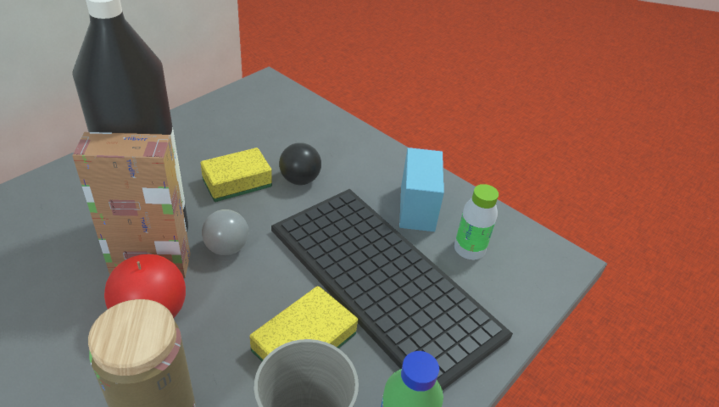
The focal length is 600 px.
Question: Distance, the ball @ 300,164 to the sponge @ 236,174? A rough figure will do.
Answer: 89 mm.

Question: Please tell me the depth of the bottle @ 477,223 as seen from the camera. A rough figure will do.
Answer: 734 mm.

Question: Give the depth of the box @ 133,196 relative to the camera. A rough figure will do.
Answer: 626 mm.

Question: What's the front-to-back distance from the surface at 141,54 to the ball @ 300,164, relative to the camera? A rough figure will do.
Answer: 221 mm.

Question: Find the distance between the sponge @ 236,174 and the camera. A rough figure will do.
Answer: 815 mm.

